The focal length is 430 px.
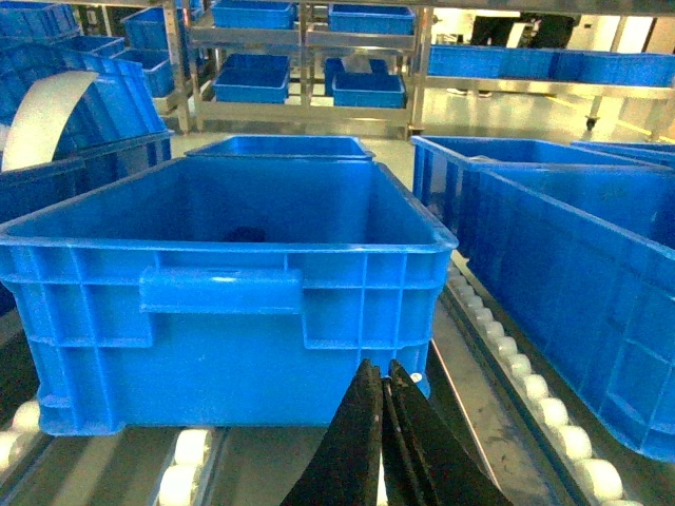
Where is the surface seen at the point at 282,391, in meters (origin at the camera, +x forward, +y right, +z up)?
(0.331, -0.051, -0.100)

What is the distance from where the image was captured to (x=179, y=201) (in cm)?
64.5

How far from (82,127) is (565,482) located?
0.833 metres

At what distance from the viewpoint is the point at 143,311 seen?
278mm

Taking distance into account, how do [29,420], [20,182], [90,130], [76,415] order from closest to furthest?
[76,415], [29,420], [20,182], [90,130]

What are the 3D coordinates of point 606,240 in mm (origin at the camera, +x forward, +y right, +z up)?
(365, 224, 20)

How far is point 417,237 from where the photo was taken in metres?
0.376

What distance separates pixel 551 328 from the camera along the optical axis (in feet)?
1.494

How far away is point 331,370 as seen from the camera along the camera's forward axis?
0.325 metres

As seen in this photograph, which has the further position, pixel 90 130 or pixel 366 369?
pixel 90 130

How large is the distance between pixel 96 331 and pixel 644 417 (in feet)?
1.379

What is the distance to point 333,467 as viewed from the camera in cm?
6.6

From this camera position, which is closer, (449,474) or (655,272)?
(449,474)

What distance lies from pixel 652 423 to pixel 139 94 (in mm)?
1045

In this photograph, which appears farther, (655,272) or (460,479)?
(655,272)

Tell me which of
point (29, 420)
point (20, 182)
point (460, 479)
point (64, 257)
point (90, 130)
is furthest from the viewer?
point (90, 130)

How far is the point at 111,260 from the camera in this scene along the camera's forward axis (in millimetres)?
280

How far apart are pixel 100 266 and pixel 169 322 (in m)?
0.058

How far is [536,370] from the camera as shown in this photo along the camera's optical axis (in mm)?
484

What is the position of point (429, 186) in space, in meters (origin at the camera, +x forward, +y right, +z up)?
(0.964, 0.186, 0.177)

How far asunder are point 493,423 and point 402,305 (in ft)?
0.429

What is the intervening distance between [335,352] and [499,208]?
37.7cm

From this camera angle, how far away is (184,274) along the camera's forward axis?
0.276m
